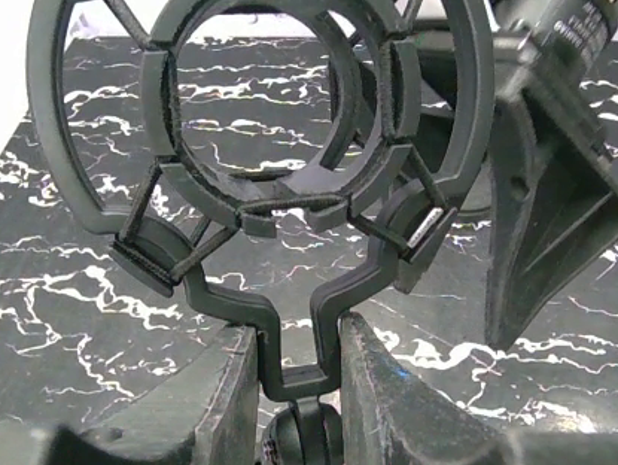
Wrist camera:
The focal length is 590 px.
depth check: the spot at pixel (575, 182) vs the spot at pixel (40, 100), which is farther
spot at pixel (575, 182)
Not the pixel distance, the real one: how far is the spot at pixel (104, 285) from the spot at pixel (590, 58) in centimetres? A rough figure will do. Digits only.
46
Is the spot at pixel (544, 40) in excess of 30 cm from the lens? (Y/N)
N.
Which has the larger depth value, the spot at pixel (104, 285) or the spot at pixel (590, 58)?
spot at pixel (104, 285)
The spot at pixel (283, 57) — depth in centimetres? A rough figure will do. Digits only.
71
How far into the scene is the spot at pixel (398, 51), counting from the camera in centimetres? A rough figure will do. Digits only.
11
